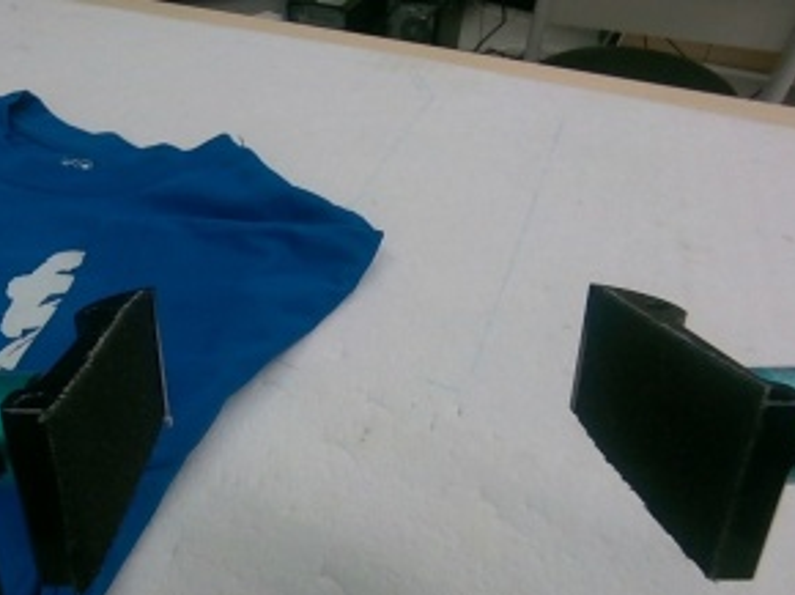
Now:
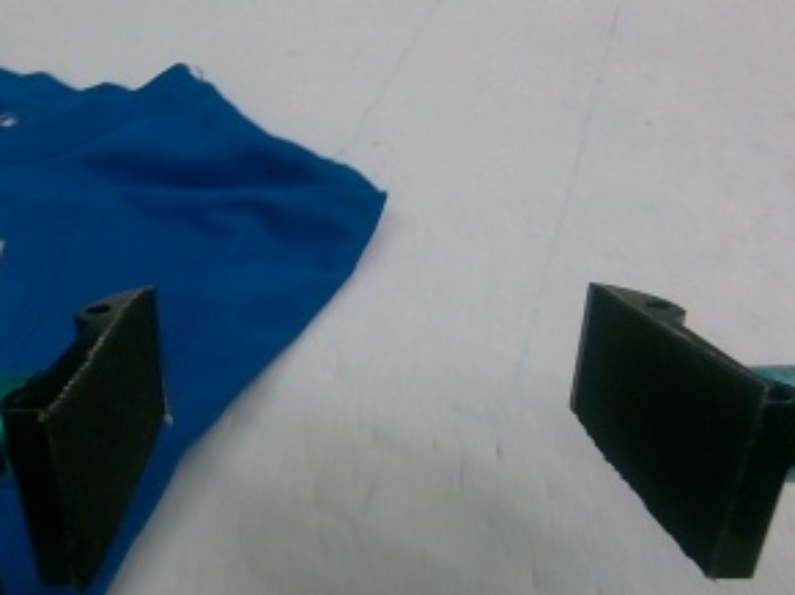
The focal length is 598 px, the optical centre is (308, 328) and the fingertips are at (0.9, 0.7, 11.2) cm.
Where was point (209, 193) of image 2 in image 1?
[247, 224]
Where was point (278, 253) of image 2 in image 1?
[298, 269]
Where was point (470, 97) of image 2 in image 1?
[447, 175]
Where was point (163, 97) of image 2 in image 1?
[210, 156]
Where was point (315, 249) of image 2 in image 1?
[326, 267]
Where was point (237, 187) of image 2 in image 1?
[266, 222]
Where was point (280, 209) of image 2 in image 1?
[299, 239]
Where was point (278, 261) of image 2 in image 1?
[298, 274]
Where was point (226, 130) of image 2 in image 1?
[260, 181]
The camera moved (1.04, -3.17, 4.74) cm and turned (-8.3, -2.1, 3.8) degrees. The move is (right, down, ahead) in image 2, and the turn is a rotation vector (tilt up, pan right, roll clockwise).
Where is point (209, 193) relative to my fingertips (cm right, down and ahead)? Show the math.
Same point in image 1: (247, 224)
Lens distortion: small
With the camera's turn undone = (247, 224) rotated by (8.3, 2.1, -3.8) degrees = (257, 136)
Shift in y = 136 - 193 = -57 px
Pixels from centre = 136 - 328 = -192 px
Depth = (focal length * move down - pixels from centre * move ahead) / shift = (598 * (-3.17) - (-192) * 4.74) / (-57) = (-1895.66 - (-910.08)) / (-57) = -985.58 / (-57) = 17.3 cm
Right of the camera = (x - centre x) * depth / focal length = (209 - 308) * 17.3 / 598 = -2.9 cm
Down from the camera = (y - centre y) * depth / focal length = (193 - 328) * 17.3 / 598 = -3.9 cm
Offset = (right, down, depth) - fingertips = (-2.9, -3.9, 17.3) - (0.9, 0.7, 11.2) = (-3.8, -4.6, 6.1) cm
Between the fingers? no
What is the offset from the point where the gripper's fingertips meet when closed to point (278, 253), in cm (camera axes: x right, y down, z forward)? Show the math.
Same point in image 1: (298, 269)
Lens distortion: small
With the camera's turn undone = (298, 269) rotated by (8.3, 2.1, -3.8) degrees = (313, 180)
Shift in y = 180 - 253 = -73 px
Pixels from centre = 180 - 328 = -148 px
Depth = (focal length * move down - pixels from centre * move ahead) / shift = (598 * (-3.17) - (-148) * 4.74) / (-73) = (-1895.66 - (-701.52)) / (-73) = -1194.14 / (-73) = 16.4 cm
Right of the camera = (x - centre x) * depth / focal length = (278 - 308) * 16.4 / 598 = -0.8 cm
Down from the camera = (y - centre y) * depth / focal length = (253 - 328) * 16.4 / 598 = -2.1 cm
Offset = (right, down, depth) - fingertips = (-0.8, -2.1, 16.4) - (0.9, 0.7, 11.2) = (-1.7, -2.8, 5.2) cm
Between the fingers? no
